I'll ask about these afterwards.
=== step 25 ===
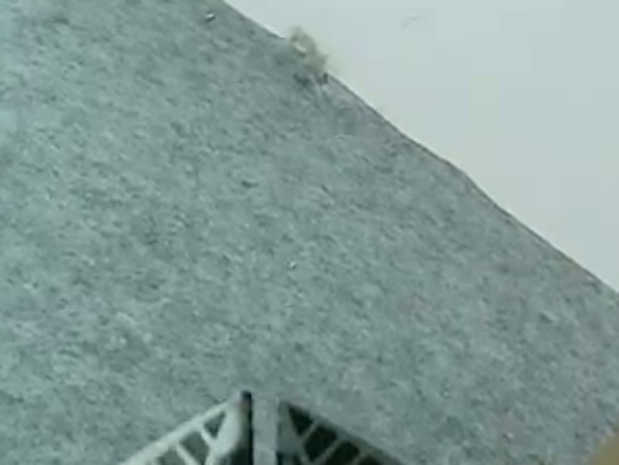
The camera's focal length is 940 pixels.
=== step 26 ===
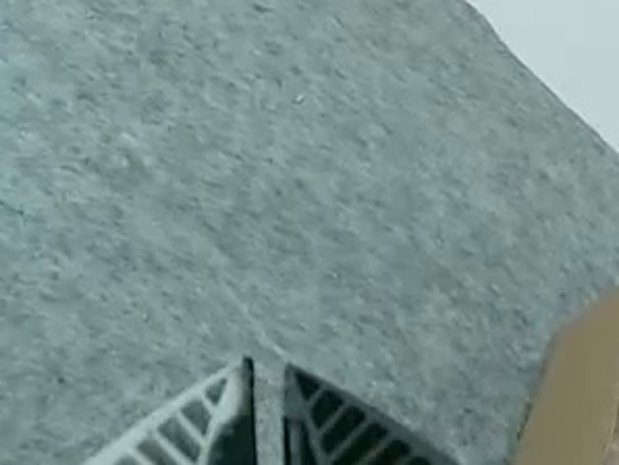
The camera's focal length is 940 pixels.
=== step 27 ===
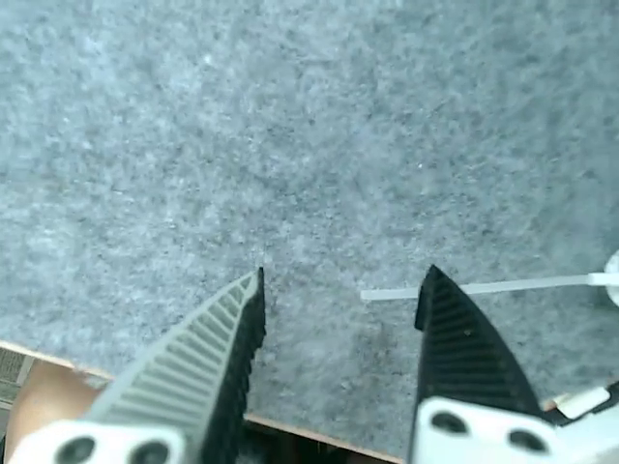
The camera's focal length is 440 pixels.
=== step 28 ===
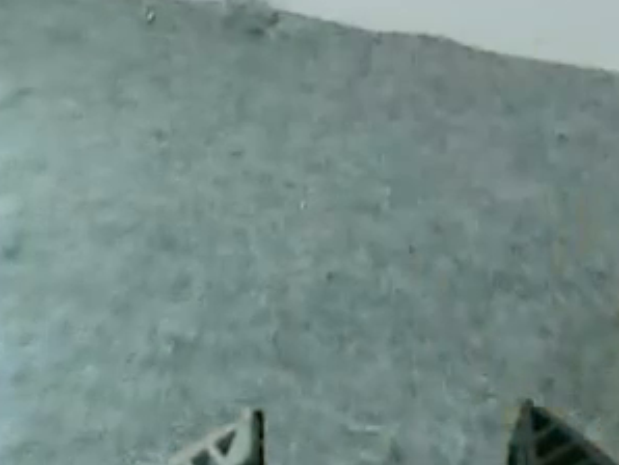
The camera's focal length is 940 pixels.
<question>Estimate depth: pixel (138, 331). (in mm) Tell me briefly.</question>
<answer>The camera is separated from pixel (138, 331) by 366 mm.</answer>
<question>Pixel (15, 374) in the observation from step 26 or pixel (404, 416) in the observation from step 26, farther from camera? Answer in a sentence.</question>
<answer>Of pixel (15, 374) in the observation from step 26 and pixel (404, 416) in the observation from step 26, the more remote from the camera is pixel (404, 416) in the observation from step 26.</answer>
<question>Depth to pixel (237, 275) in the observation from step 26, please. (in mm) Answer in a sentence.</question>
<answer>Measured from the camera, pixel (237, 275) in the observation from step 26 is 258 mm away.</answer>
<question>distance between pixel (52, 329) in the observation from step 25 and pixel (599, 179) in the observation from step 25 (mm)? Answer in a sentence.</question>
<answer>The 3D distance between pixel (52, 329) in the observation from step 25 and pixel (599, 179) in the observation from step 25 comes to 313 mm.</answer>
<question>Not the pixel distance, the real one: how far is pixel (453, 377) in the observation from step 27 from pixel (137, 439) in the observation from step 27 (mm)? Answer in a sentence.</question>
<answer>Measured in 3D, the distance from pixel (453, 377) in the observation from step 27 to pixel (137, 439) in the observation from step 27 is 59 mm.</answer>
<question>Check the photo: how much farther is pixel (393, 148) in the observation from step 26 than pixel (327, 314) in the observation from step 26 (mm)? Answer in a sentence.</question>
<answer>Pixel (393, 148) in the observation from step 26 is more remote from the camera than pixel (327, 314) in the observation from step 26 by 58 mm.</answer>
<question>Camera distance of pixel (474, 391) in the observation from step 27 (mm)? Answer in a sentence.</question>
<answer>The estimated depth of pixel (474, 391) in the observation from step 27 from the camera is 84 mm.</answer>
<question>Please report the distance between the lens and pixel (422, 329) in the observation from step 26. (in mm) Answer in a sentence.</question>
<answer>From the lens, pixel (422, 329) in the observation from step 26 is about 277 mm away.</answer>
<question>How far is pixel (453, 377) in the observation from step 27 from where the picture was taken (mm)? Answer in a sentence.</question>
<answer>The depth of pixel (453, 377) in the observation from step 27 is 88 mm.</answer>
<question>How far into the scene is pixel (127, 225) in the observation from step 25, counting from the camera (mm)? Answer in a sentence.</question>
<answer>The distance between the lens and pixel (127, 225) in the observation from step 25 is 285 mm.</answer>
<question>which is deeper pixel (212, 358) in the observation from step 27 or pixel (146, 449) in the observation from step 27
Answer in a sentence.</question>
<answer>Between pixel (212, 358) in the observation from step 27 and pixel (146, 449) in the observation from step 27, the object deeper in the scene is pixel (212, 358) in the observation from step 27.</answer>
